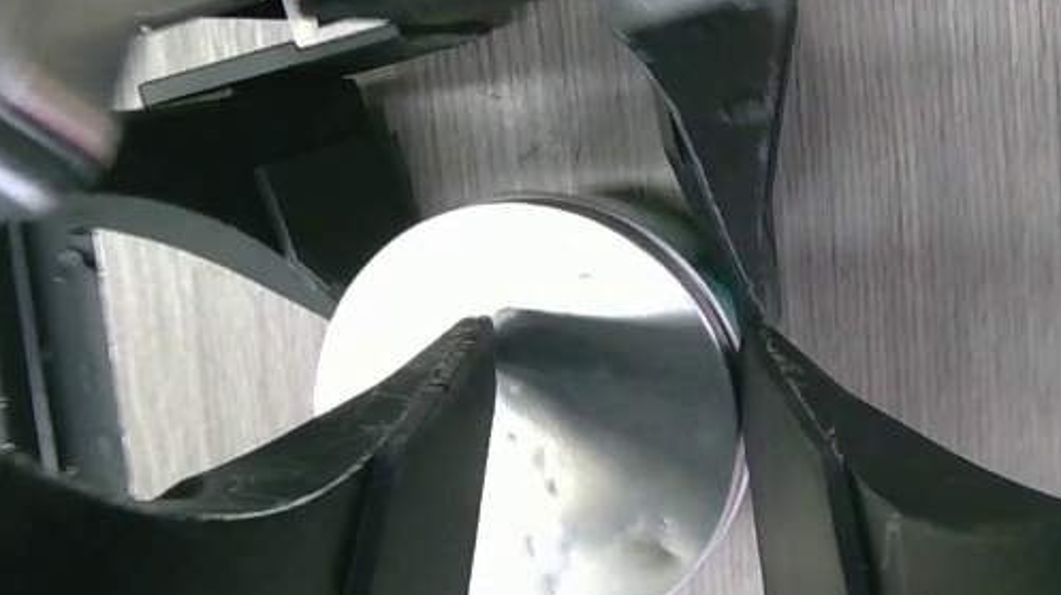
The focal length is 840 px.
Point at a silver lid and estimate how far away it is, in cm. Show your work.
Pixel: (613, 489)
Endpoints: (425, 222), (676, 585)
Span in pixels = √((676 − 425)² + (585 − 222)²) = 441 px
True span ≈ 7.9 cm
Distance from the camera = focal length × true span ÷ span in pixels = 840 × 7.9 ÷ 441 = 15.0 cm
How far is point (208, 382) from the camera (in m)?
0.241
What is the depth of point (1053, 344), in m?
0.194
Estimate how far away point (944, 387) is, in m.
0.200
